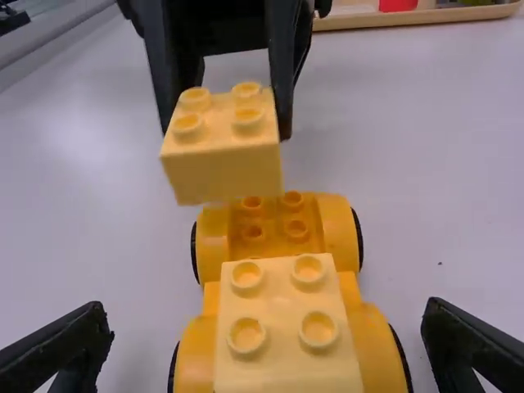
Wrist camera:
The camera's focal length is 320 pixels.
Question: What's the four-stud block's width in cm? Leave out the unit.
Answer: 3.2

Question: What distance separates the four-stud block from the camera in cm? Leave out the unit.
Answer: 8.6

